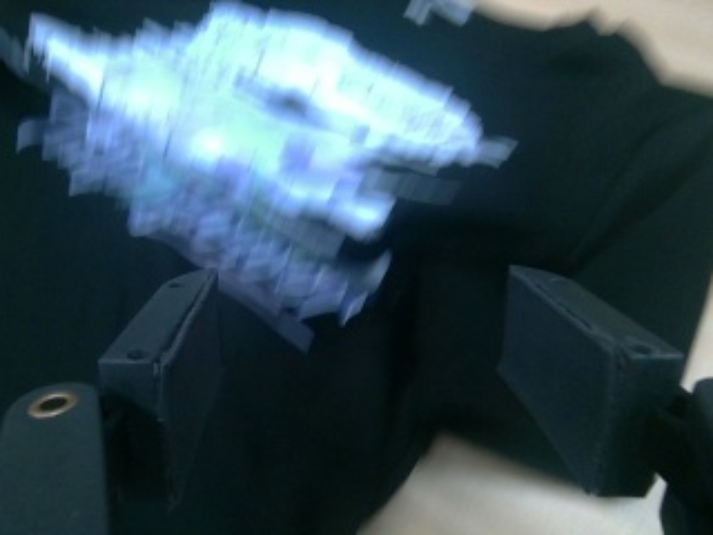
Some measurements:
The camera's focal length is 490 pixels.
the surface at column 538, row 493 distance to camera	0.167 m.
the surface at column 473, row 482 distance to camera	0.168 m.
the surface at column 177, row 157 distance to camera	0.207 m.
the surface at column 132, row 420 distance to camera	0.067 m.
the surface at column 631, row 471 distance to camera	0.076 m.
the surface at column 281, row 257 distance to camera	0.203 m.
